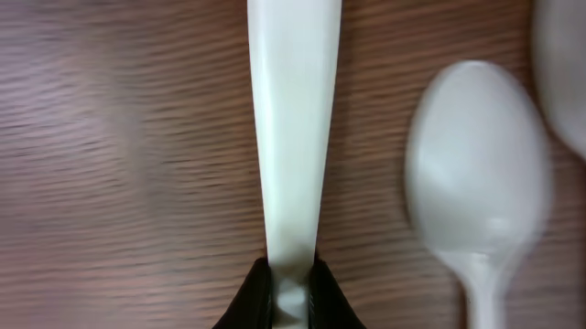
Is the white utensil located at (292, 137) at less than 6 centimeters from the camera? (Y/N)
N
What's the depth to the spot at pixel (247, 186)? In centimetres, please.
8.9 centimeters
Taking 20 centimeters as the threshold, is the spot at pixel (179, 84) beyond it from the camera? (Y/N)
N
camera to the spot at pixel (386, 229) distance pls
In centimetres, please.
9.2 centimeters
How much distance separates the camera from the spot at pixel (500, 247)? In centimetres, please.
8.9 centimeters
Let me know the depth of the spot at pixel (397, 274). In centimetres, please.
9.6 centimeters
